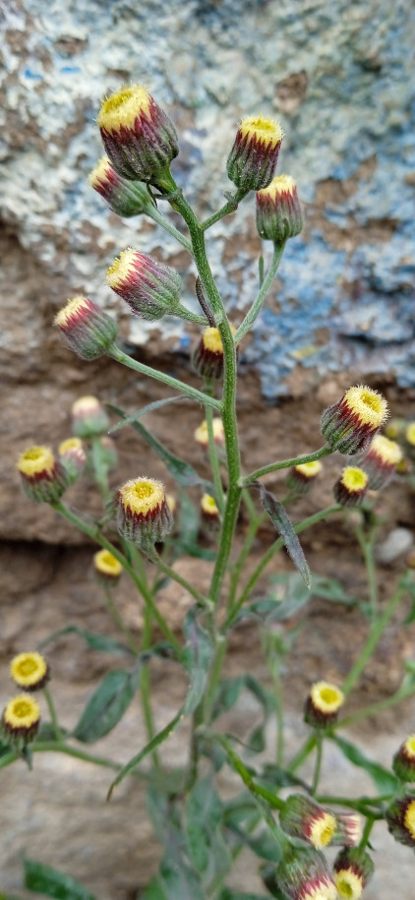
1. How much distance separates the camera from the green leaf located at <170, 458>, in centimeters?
12.7 centimeters
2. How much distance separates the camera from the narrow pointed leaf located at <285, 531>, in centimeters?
10.9 centimeters
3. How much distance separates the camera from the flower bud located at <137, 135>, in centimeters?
10.0 centimeters
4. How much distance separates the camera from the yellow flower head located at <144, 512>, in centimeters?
11.7 centimeters
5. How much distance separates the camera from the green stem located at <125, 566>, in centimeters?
13.1 centimeters
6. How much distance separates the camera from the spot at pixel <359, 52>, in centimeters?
14.9 centimeters
